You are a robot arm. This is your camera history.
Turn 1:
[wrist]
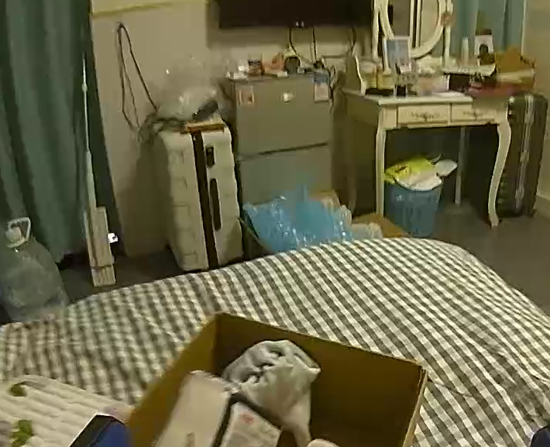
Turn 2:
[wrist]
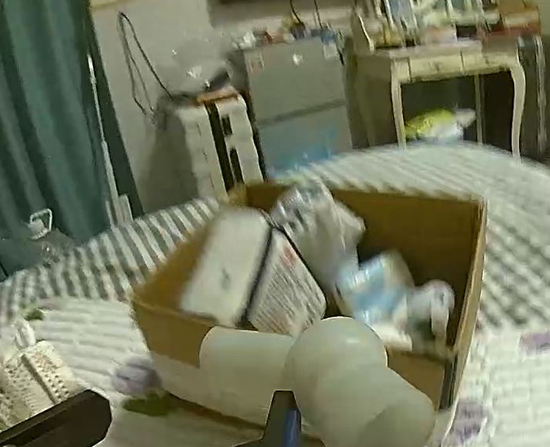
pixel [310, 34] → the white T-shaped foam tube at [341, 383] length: 194.9 cm
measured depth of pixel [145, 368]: 39.2 cm
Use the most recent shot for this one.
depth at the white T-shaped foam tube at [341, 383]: 9.5 cm
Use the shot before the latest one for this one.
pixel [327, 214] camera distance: 167.3 cm
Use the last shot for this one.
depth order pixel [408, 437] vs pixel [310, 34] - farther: Pixel [310, 34]
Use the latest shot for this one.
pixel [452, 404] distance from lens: 25.2 cm
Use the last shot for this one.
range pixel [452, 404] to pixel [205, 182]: 162.7 cm
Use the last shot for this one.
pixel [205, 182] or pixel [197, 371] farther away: Pixel [205, 182]
